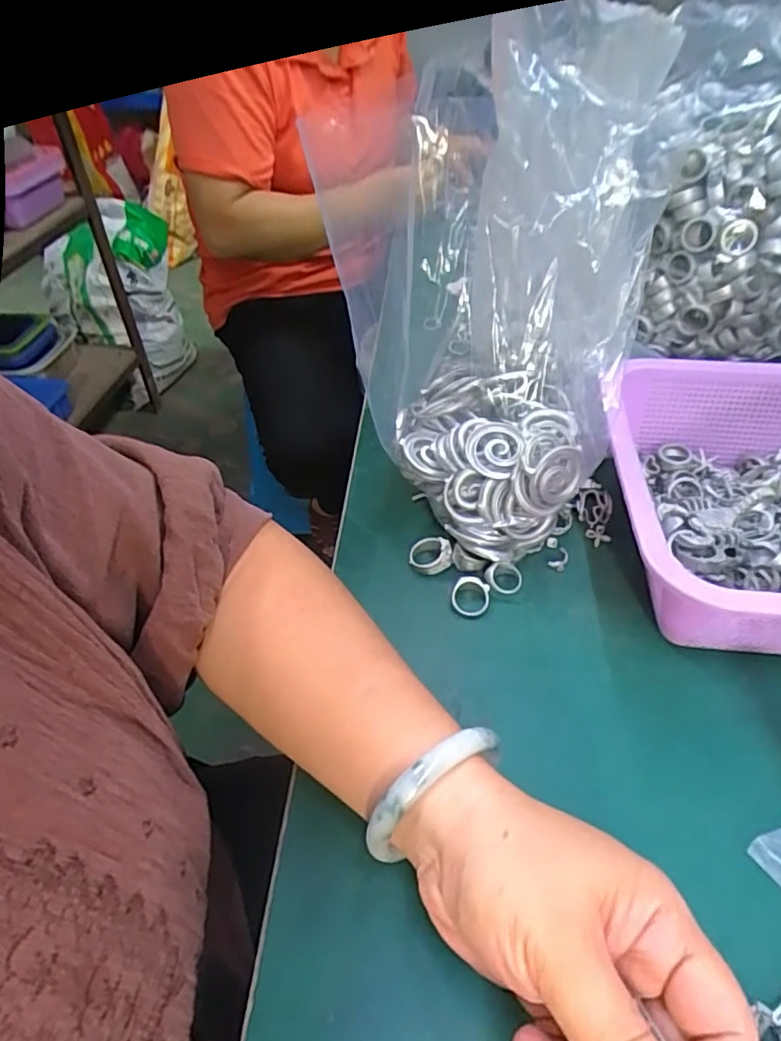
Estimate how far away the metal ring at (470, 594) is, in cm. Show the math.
Opposite edges: (470, 575), (470, 619)
True span ≈ 2.8 cm
Apparent span = 619 − 575 = 44 px
Focal length ≈ 590 px
Distance from the camera = focal length × true span ÷ apparent span = 590 × 2.8 ÷ 44 = 37.5 cm
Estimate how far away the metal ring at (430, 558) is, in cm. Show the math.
Opposite edges: (408, 556), (453, 556)
True span ≈ 2.9 cm
Apparent span = 453 − 408 = 45 px
Distance from the camera = focal length × true span ÷ apparent span = 590 × 2.9 ÷ 45 = 38.0 cm
